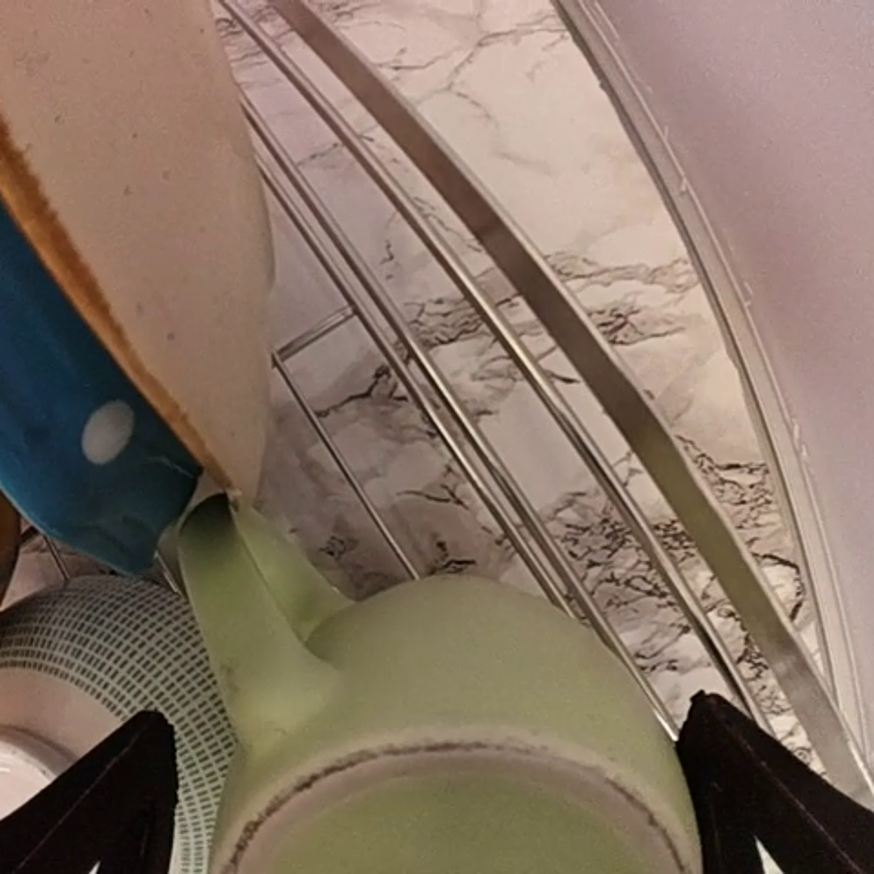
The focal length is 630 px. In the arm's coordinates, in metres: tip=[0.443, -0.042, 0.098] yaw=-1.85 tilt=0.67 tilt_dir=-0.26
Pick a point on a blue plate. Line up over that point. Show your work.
Blue plate: pixel (8, 359)
Spot straight below the gripper: (423, 751)
Offset right in the picture ~ -0.039 m
Offset up in the picture ~ 0.049 m
Picture right, in the arm's axes = (cos(yaw), sin(yaw)) = (cos(-1.85), sin(-1.85)) = (-0.276, -0.961)
Picture up, in the arm's axes = (-sin(yaw), cos(yaw)) = (0.961, -0.276)
Move = offset right * picture right + offset up * picture up = -0.039 * (-0.276, -0.961) + 0.049 * (0.961, -0.276) = (0.058, 0.024) m
Target = tip + move = (0.443, -0.042) + (0.058, 0.024) = (0.501, -0.018) m
Length of the move = sqrt(0.058**2 + 0.024**2) = 0.063 m
Lined up before moving (within 0.02 m)? 0.063 >= 0.02, so no
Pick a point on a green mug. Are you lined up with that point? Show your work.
Green mug: pixel (437, 727)
Spot straight below the gripper: (423, 751)
Offset right in the picture ~ 0.001 m
Offset up in the picture ~ 0.014 m
Picture right, in the arm's axes = (cos(yaw), sin(yaw)) = (cos(-1.85), sin(-1.85)) = (-0.276, -0.961)
Picture up, in the arm's axes = (-sin(yaw), cos(yaw)) = (0.961, -0.276)
Move = offset right * picture right + offset up * picture up = 0.001 * (-0.276, -0.961) + 0.014 * (0.961, -0.276) = (0.013, -0.005) m
Target = tip + move = (0.443, -0.042) + (0.013, -0.005) = (0.456, -0.047) m
Length of the move = sqrt(0.013**2 + (-0.005)**2) = 0.014 m
Lined up (within 0.02 m)? 0.014 < 0.02, so yes
